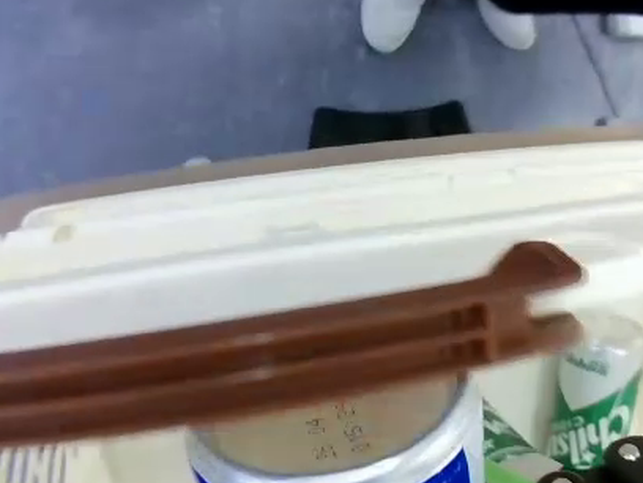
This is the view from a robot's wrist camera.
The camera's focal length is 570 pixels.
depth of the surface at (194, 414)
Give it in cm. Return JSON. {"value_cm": 7.8}
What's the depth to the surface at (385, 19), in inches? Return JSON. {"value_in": 45.9}
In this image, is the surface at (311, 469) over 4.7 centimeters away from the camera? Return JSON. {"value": true}
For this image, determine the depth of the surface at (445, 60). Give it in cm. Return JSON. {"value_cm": 129.7}
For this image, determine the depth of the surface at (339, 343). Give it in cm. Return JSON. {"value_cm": 8.4}
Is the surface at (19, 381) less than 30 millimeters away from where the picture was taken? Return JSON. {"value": false}
